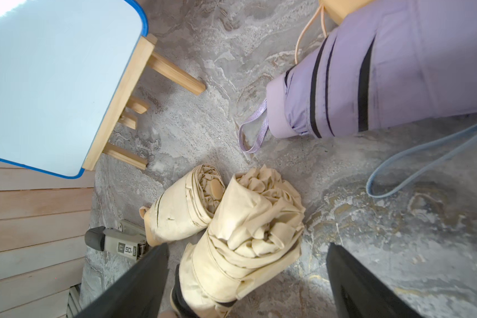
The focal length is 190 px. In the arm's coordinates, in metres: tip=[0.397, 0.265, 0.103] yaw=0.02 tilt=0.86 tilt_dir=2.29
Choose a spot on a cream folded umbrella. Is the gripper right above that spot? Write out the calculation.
Cream folded umbrella: at (253, 209)
Going straight down, the gripper lands at: (282, 238)
Gap right in the image ≈ -0.019 m
Gap up in the image ≈ 0.016 m
Image right, in the arm's axes = (cos(yaw), sin(yaw)) = (cos(0.02), sin(0.02)) = (1.000, 0.020)
Image up, in the arm's axes = (-sin(yaw), cos(yaw)) = (-0.020, 1.000)
Move = gap right * image right + gap up * image up = -0.019 * (1.000, 0.020) + 0.016 * (-0.020, 1.000) = (-0.019, 0.016) m
Target = tip + move = (0.397, 0.265) + (-0.019, 0.016) = (0.378, 0.281) m
Length of the move = sqrt((-0.019)^2 + 0.016^2) = 0.025 m
Lined up (within 0.02 m)? 0.025 >= 0.02, so no
